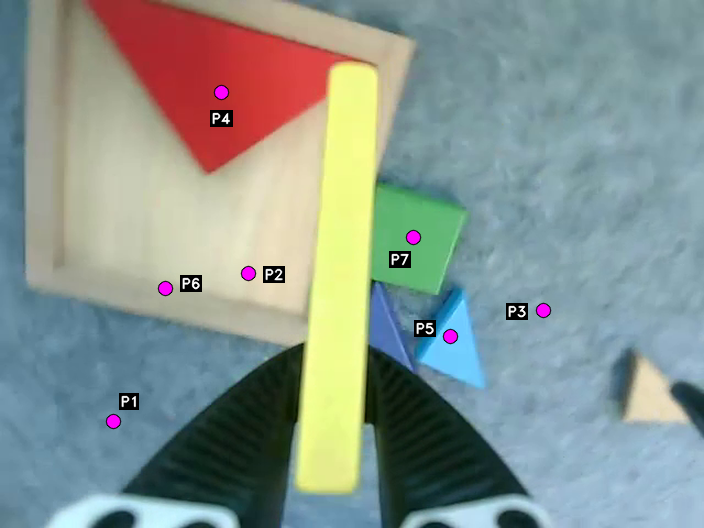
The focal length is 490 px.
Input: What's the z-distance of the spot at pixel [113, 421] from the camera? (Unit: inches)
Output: 9.1 in
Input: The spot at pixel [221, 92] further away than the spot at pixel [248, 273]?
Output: no
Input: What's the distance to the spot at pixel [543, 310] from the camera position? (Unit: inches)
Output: 8.1 in
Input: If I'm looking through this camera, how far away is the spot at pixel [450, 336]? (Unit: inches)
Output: 7.9 in
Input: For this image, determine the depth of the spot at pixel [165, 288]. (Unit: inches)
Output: 8.0 in
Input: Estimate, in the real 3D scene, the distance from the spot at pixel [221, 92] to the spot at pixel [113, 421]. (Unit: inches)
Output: 6.4 in
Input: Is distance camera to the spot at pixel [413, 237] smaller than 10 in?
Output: yes
